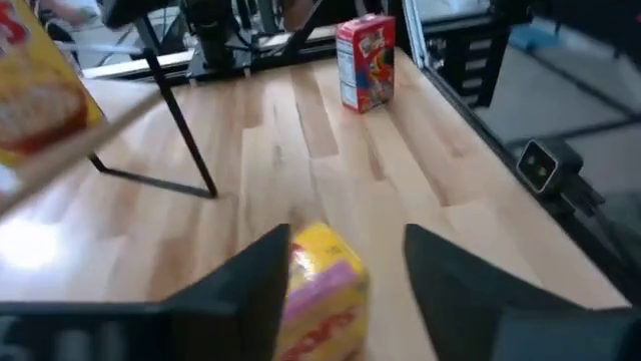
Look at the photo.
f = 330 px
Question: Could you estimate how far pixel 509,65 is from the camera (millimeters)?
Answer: 2258 millimeters

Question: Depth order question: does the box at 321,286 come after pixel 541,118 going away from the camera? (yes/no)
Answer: No

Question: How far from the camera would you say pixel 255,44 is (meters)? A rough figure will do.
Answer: 0.70 meters

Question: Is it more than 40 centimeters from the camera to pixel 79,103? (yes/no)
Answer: No

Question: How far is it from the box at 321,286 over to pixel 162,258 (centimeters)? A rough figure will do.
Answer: 25 centimeters

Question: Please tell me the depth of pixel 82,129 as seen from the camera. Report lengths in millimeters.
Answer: 254 millimeters

